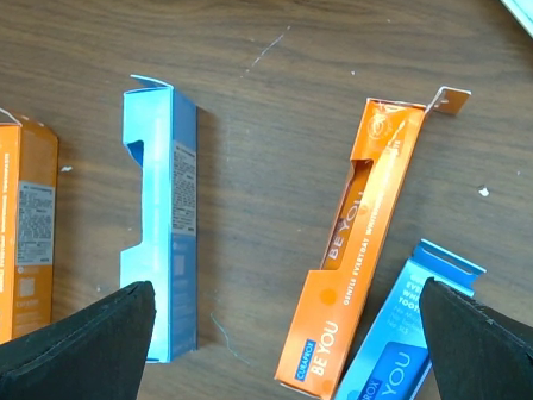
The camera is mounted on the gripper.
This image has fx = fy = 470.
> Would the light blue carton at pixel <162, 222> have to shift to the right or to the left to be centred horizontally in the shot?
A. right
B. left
A. right
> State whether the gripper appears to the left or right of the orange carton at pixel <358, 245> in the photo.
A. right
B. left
B. left
